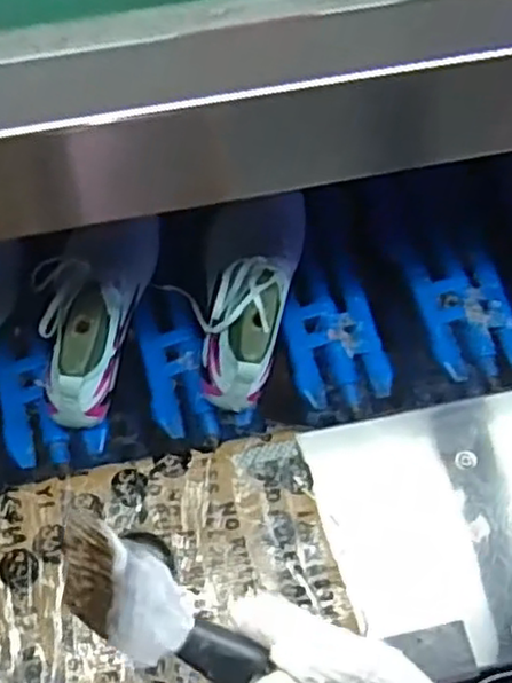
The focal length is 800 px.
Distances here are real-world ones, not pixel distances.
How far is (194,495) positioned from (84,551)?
0.442 m

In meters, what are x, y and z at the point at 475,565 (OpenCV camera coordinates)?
(0.331, 0.343, 1.210)

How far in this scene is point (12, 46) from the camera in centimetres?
38.6

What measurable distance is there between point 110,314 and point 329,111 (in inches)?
13.32

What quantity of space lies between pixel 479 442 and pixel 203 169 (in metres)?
0.662

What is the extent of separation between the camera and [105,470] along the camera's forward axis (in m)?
0.674

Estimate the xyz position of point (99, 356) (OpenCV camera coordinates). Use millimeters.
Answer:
(-134, 16, 681)

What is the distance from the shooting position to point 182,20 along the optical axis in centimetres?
40.4

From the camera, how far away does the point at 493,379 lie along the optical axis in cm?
82.0

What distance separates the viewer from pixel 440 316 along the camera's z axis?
2.732ft

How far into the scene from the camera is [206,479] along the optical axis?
2.260 feet

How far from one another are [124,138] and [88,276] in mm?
194

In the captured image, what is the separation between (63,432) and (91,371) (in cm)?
8.3

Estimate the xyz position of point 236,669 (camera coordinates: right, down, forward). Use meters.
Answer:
(-0.006, 0.109, 0.251)

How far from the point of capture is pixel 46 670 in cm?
59.9

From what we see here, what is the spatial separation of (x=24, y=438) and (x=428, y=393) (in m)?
0.499

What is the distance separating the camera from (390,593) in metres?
1.332

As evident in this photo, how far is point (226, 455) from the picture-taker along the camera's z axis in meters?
0.700
